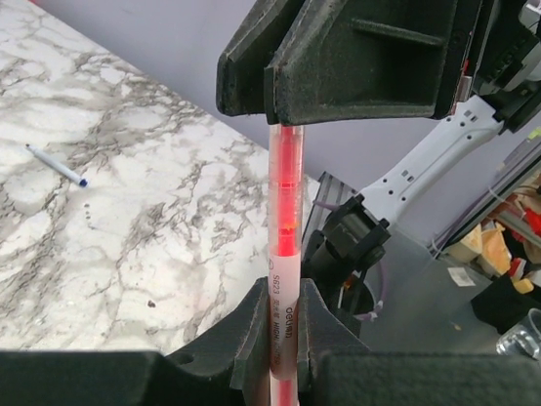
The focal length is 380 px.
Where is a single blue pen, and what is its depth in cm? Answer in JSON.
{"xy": [57, 164], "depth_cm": 47.9}
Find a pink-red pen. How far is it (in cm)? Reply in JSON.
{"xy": [284, 195], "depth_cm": 11.0}
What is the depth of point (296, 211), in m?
0.113
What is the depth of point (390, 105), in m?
0.123
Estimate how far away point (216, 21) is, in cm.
69.9
